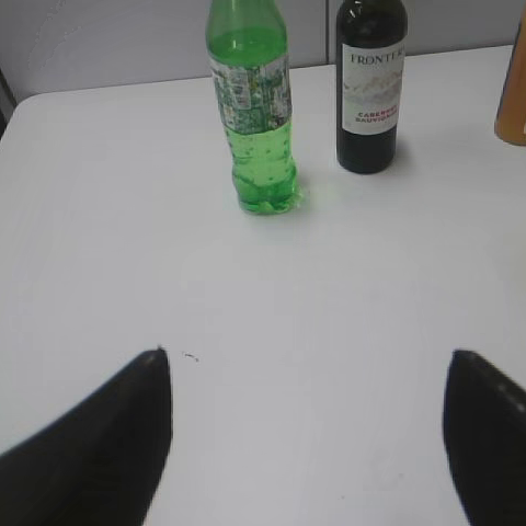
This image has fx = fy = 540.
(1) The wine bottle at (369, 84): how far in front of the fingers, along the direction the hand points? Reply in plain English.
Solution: The wine bottle at (369, 84) lies ahead of the gripper tips, along the gripper axis, by 37.9 cm.
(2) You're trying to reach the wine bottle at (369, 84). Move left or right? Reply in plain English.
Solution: In this image, the wine bottle at (369, 84) sits on the gripper's right.
